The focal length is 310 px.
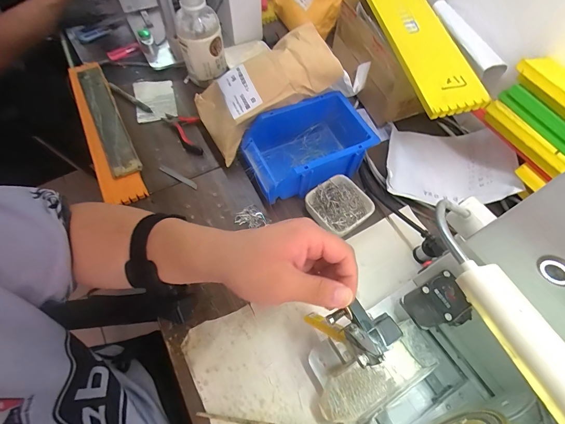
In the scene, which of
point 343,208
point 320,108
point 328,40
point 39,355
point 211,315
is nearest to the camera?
point 39,355

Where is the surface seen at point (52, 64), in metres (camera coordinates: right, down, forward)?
(-0.477, -0.306, 0.638)

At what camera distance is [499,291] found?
0.16 m

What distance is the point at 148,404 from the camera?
1.323 feet

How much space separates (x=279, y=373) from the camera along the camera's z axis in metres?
0.37

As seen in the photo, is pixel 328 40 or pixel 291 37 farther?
pixel 328 40

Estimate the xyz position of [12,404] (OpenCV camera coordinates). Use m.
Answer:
(-0.220, 0.156, 0.250)

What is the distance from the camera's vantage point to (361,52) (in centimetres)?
56.8

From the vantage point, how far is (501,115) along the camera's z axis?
1.322 ft

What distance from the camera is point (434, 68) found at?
1.405 ft

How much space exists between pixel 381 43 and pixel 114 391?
603mm

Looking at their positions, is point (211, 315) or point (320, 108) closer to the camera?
point (211, 315)

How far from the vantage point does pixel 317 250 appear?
0.859 ft

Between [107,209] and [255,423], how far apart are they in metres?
0.29

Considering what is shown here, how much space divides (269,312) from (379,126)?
1.232 ft

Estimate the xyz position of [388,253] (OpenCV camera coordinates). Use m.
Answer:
(0.156, 0.061, 0.451)

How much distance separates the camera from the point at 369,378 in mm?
351

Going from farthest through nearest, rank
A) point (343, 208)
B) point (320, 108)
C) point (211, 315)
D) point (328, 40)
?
point (328, 40) → point (320, 108) → point (343, 208) → point (211, 315)

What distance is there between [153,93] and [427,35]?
1.608 feet

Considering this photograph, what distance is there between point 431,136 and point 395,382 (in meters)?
0.41

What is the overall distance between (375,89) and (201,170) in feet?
1.07

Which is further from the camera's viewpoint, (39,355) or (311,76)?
(311,76)

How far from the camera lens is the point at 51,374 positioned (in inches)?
11.43
